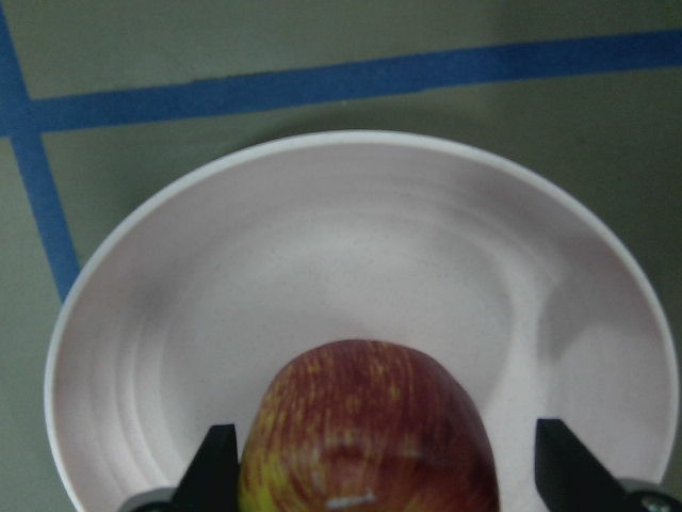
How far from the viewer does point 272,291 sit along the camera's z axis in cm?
16.2

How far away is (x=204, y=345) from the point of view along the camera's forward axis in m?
0.168

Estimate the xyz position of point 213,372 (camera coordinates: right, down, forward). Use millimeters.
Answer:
(-46, 41, 173)

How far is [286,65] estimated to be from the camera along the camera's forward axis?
0.468ft

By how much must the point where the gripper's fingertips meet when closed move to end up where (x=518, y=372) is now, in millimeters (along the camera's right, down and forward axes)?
(48, -17, 12)

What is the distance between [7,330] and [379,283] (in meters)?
0.132

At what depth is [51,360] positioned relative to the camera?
143 mm

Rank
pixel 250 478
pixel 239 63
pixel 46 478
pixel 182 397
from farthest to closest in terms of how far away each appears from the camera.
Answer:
1. pixel 46 478
2. pixel 182 397
3. pixel 239 63
4. pixel 250 478

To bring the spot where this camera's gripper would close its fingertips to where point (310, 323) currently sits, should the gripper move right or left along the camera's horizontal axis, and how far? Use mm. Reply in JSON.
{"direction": "left", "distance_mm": 24}

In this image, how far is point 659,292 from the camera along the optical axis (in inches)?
6.52

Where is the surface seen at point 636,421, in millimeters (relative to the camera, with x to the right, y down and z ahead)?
(94, 54, 159)

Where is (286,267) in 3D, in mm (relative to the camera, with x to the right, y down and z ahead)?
(-19, 4, 159)

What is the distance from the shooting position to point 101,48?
14.1cm

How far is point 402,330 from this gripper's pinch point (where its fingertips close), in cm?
3.4

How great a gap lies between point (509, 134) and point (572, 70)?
0.024 m

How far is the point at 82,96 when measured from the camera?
146 millimetres

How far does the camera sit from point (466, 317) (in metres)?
0.165

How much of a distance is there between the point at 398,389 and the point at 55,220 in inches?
4.78

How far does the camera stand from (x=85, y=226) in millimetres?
160

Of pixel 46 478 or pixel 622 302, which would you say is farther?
pixel 46 478

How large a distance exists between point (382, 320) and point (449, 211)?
0.044m

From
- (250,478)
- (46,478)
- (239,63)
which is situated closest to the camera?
(250,478)

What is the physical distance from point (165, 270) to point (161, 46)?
0.065 metres

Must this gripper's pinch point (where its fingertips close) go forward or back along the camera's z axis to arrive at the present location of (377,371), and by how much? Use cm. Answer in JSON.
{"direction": "back", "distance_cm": 3.4}

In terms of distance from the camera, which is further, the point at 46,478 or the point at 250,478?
the point at 46,478

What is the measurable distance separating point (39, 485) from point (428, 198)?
19.1cm

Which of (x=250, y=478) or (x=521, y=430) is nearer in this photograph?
(x=250, y=478)
